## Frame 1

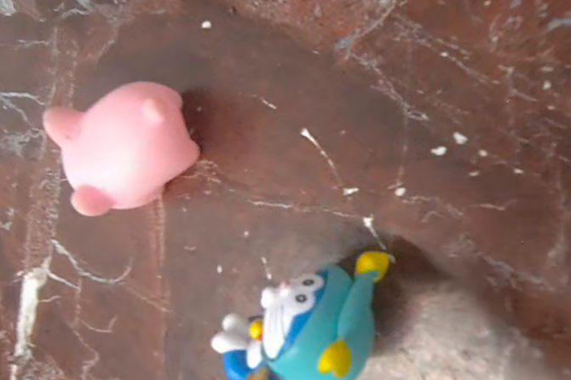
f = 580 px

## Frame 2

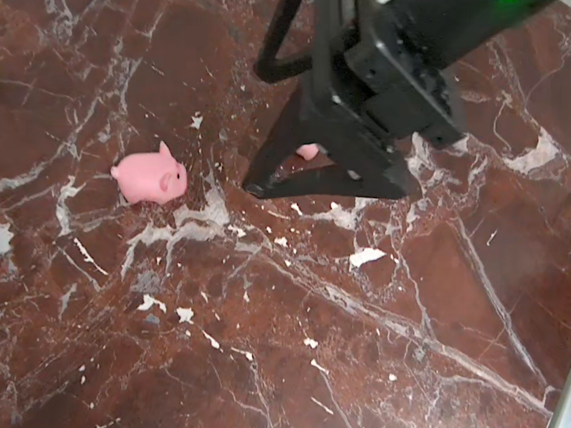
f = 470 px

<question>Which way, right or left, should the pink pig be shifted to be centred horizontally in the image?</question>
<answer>right</answer>
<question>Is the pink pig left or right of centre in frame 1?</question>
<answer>left</answer>
